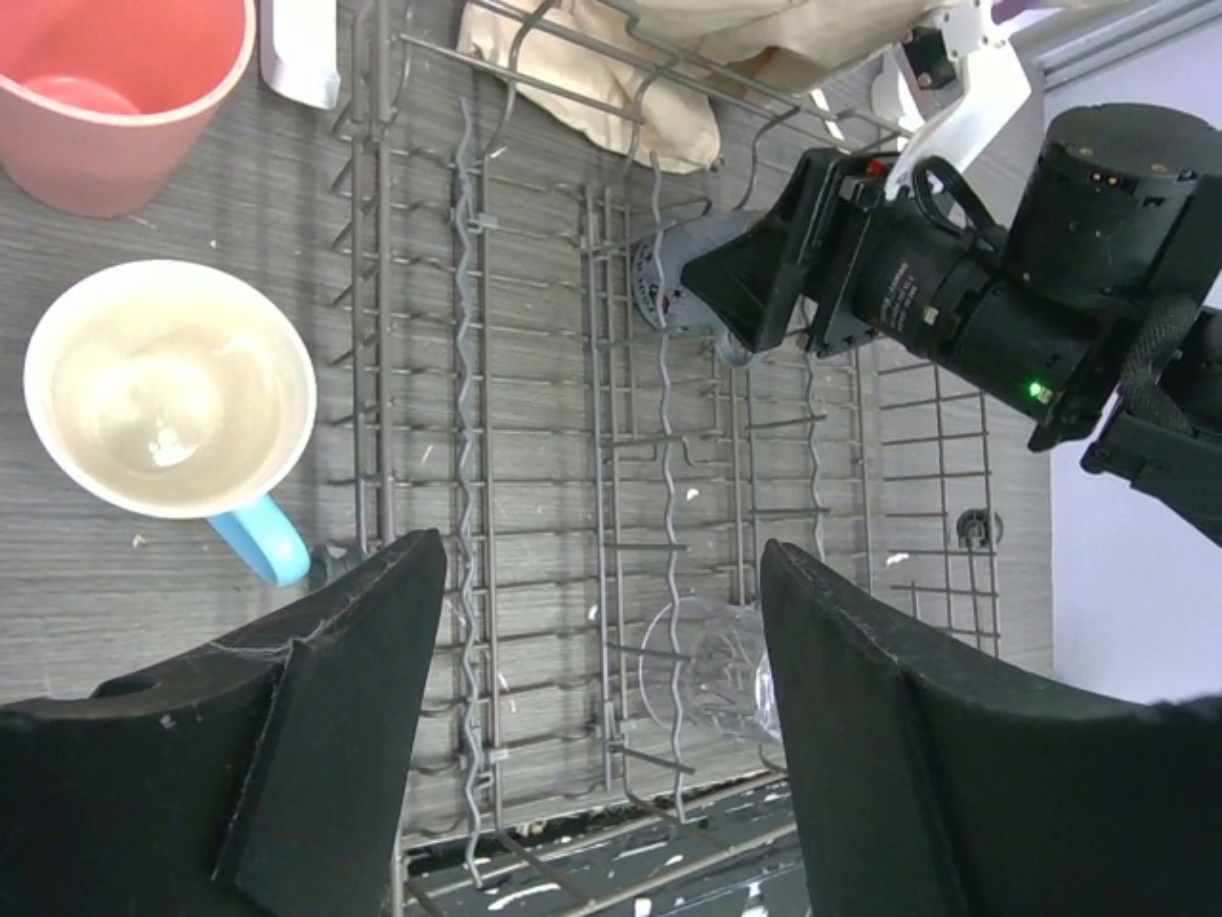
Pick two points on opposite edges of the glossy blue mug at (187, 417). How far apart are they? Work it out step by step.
True size ≈ 8.1 cm
Opposite edges: (140, 513), (253, 287)
Size in pixels = √((253 - 140)² + (513 - 287)²) = 253 px
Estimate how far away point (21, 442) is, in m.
0.292
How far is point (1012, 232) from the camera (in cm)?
28.4
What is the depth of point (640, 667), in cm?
46.1
